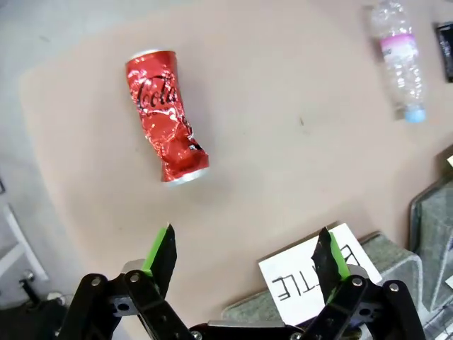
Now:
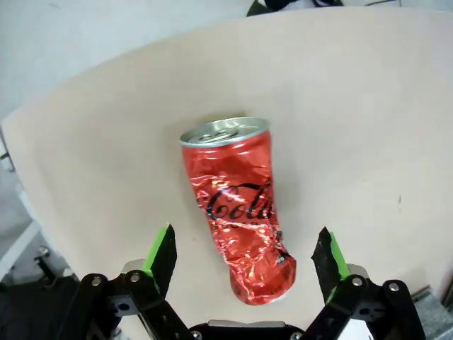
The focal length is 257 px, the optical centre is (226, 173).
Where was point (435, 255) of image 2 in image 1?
[370, 189]
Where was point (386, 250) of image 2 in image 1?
[305, 172]
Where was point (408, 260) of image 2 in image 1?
[336, 188]
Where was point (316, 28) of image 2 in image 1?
[210, 9]
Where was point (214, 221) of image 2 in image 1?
[142, 111]
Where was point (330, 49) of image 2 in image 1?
[219, 19]
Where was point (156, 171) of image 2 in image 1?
[113, 100]
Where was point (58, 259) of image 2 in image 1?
[42, 284]
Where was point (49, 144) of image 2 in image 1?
[48, 90]
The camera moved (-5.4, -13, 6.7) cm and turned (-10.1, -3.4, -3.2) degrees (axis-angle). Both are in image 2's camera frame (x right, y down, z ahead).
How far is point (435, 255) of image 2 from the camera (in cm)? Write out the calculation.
In image 1: (370, 189)
Lens distortion: too large to triangulate
Depth: about 24.7 cm
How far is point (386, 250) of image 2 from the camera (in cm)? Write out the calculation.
In image 1: (305, 172)
Lens distortion: too large to triangulate
Depth: about 22.8 cm
